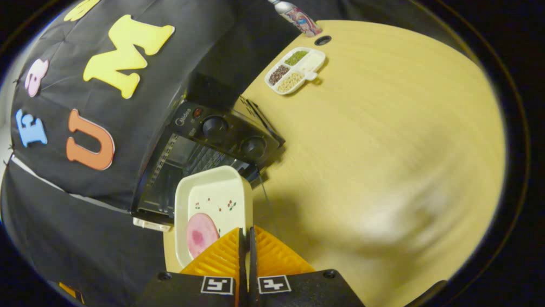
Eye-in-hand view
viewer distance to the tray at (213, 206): 19 cm
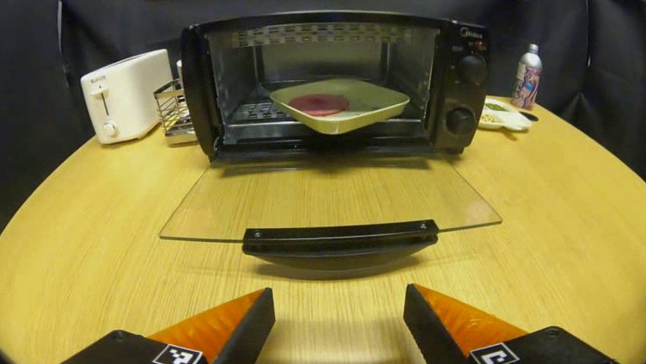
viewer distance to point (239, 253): 21 cm
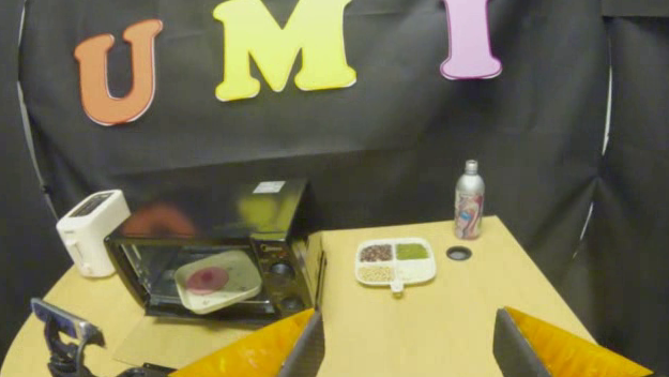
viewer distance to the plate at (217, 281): 56 cm
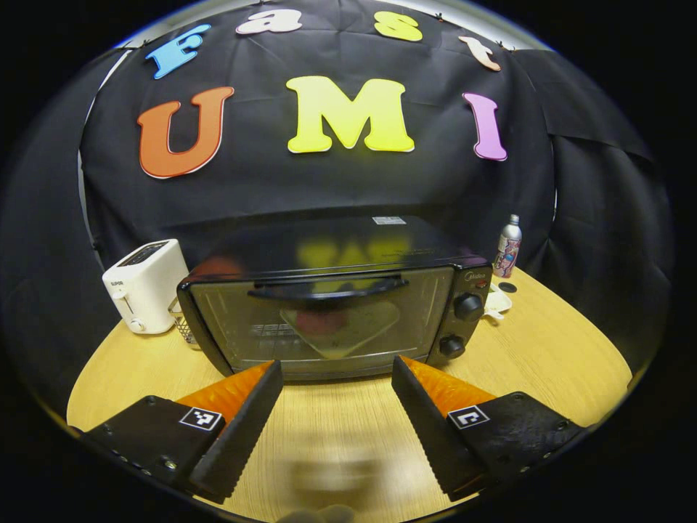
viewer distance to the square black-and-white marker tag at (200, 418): 6 cm
